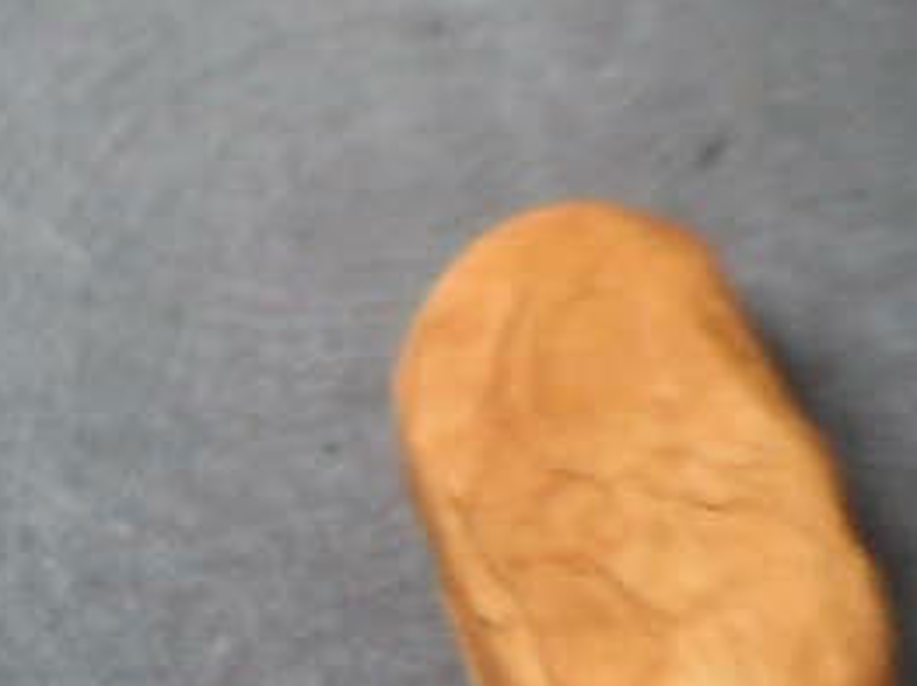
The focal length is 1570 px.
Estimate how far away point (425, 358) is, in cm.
18.7
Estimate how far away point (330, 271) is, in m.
0.24
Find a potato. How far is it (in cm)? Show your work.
Position in the image: (666, 610)
Endpoints: (455, 631), (846, 518)
Size in the image = √((846 − 455)² + (631 − 518)²) = 407 px
True size ≈ 4.6 cm
Depth = focal length × true size ÷ size in the image = 1570 × 4.6 ÷ 407 = 17.7 cm
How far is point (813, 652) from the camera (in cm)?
17.3
